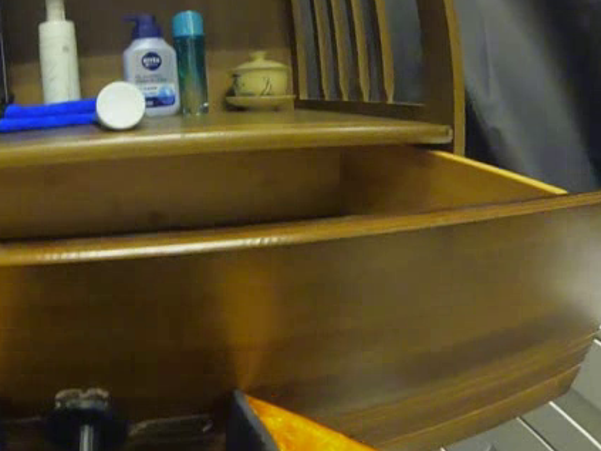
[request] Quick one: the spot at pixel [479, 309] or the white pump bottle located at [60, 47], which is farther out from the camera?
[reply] white pump bottle located at [60, 47]
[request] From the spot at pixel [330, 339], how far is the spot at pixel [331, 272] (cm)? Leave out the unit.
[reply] 2.9
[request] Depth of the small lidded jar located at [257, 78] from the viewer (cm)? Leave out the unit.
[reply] 55.8
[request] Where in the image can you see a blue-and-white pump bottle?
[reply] [151, 69]
